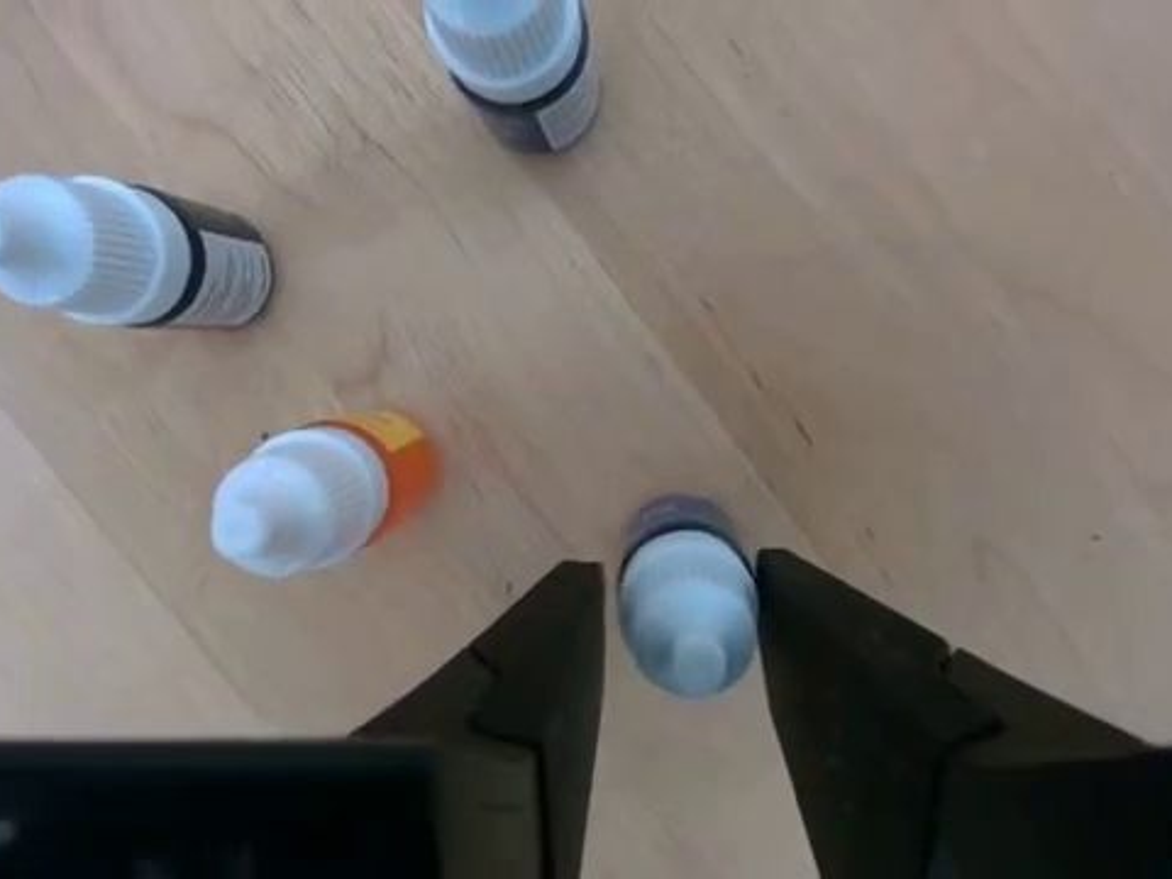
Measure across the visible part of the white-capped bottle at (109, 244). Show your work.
Actual size ≈ 1.7 cm
Endpoints: (92, 321), (124, 183)
Apparent size = sqrt((124 - 92)^2 + (321 - 183)^2) = 142 px
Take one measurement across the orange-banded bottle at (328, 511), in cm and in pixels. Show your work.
Actual size ≈ 1.7 cm
Endpoints: (304, 429), (343, 560)
Apparent size = sqrt((343 - 304)^2 + (560 - 429)^2) = 137 px
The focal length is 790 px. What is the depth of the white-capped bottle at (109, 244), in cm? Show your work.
Depth = focal length * actual size / apparent size = 790 * 1.7 / 142 = 9.5 cm
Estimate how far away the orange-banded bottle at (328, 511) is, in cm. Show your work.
Depth = focal length * actual size / apparent size = 790 * 1.7 / 137 = 9.8 cm
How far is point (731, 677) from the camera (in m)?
0.086
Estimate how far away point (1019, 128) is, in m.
0.115
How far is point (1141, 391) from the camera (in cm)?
11.9
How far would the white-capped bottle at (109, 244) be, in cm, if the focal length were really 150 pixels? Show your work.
Depth = focal length * actual size / apparent size = 150 * 1.7 / 142 = 1.8 cm
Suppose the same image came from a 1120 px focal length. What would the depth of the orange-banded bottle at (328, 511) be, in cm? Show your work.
Depth = focal length * actual size / apparent size = 1120 * 1.7 / 137 = 13.9 cm
